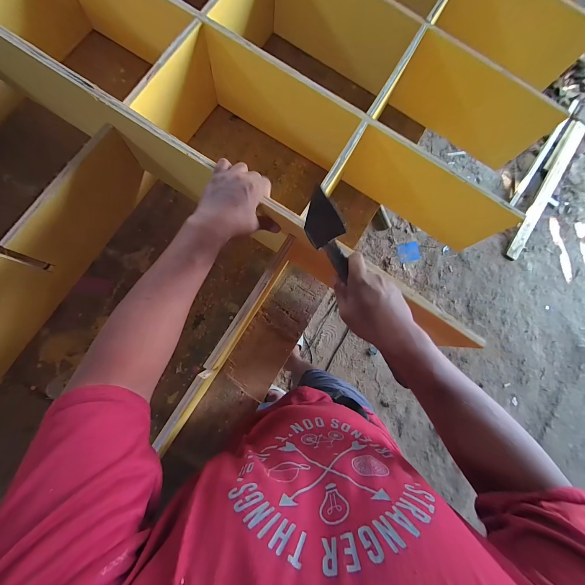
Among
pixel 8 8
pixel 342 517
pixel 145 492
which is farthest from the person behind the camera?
pixel 8 8

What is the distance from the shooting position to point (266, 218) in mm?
476

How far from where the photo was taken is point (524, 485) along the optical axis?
28.5 centimetres

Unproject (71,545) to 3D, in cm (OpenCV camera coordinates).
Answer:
(-15.4, 17.7, 18.3)

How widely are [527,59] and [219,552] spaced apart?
4.294 ft

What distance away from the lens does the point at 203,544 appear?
19.7cm

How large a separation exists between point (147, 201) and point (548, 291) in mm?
2383

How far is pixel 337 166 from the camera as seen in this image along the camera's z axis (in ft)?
1.749

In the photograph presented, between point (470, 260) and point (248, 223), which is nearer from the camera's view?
point (248, 223)

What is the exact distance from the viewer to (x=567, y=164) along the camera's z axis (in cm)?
194.8

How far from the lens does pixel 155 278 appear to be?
337 mm

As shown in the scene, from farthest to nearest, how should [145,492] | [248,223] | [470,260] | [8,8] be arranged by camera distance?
[470,260] → [8,8] → [248,223] → [145,492]

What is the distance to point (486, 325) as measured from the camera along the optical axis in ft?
5.445

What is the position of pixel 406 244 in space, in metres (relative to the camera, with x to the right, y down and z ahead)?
(0.722, -0.299, 1.718)

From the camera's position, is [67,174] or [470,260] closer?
[67,174]

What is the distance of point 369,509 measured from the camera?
228 mm

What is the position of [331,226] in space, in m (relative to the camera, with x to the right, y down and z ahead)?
(0.049, -0.084, 0.351)

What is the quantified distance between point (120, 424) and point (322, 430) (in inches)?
9.61

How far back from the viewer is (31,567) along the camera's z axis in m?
0.167

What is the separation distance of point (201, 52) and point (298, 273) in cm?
54.8

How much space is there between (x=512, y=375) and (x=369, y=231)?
125.5 cm

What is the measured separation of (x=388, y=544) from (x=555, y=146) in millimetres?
2765

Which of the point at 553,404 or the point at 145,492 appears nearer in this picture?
the point at 145,492
